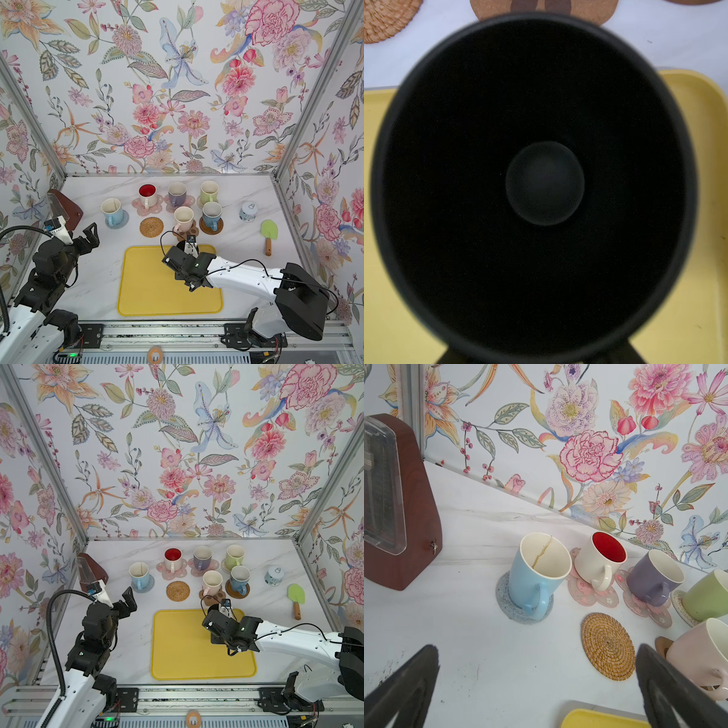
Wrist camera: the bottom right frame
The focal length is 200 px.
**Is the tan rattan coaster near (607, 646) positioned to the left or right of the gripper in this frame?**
Right.

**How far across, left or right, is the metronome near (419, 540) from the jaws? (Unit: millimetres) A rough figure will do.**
Left by 167 mm.

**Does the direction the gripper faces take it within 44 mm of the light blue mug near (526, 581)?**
No.

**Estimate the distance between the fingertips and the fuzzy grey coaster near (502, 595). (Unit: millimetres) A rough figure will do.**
264 mm.

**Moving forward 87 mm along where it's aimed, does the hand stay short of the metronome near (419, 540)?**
Yes.

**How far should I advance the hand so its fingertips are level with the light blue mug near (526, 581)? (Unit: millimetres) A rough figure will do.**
175 mm.

